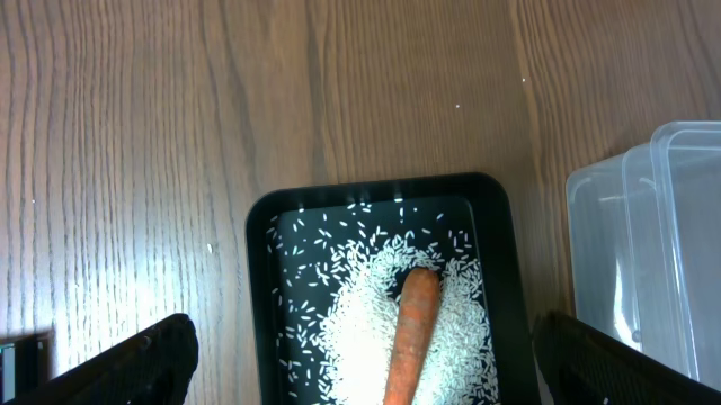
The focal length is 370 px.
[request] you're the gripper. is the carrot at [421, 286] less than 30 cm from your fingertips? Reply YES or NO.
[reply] YES.
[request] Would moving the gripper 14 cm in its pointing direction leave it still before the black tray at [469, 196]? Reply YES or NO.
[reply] YES.
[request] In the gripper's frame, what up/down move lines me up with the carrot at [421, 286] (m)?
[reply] The up/down move of the end effector in its own frame that lines it up with the carrot at [421, 286] is 0.098 m down.
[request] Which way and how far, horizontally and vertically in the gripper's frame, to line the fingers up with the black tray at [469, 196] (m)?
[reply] In gripper coordinates, pointing the fingers straight at the black tray at [469, 196] calls for a shift of 0.087 m right and 0.055 m down.
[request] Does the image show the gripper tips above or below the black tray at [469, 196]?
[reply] In the image, the gripper tips are below the black tray at [469, 196].
